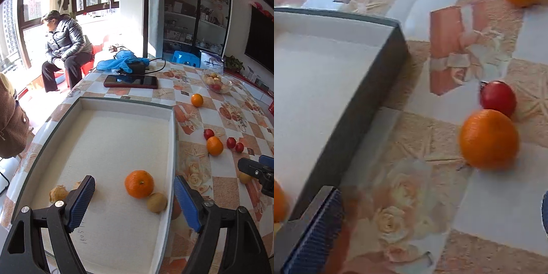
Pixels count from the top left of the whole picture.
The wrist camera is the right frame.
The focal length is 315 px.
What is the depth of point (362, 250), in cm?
17.5
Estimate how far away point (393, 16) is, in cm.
28.2
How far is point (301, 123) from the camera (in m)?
0.233
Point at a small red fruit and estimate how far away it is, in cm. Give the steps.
Pixel: (498, 99)
Edge pixels: (479, 90), (517, 103)
Apparent span = √((517 - 479)² + (103 - 90)²) = 40 px
Actual span ≈ 2.5 cm
Distance = focal length · actual span / apparent span = 315 · 2.5 / 40 = 19.7 cm
